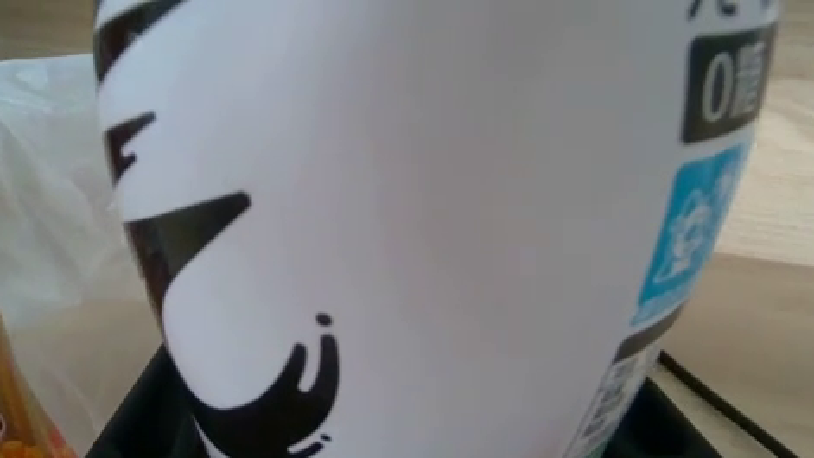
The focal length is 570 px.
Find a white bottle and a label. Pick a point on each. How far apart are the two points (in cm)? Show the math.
White bottle: at (429, 171), depth: about 4.9 cm
Label: at (705, 182), depth: about 5.3 cm
Difference across the image: about 2.7 cm
Depth difference = 5.3 - 4.9 = 0.4 cm
Straight-line distance = sqrt(difference across the image^2 + depth difference^2) = sqrt(2.7^2 + 0.4^2) = 2.7 cm
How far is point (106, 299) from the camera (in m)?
0.223
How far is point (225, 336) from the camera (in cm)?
6.3
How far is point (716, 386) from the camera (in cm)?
26.4
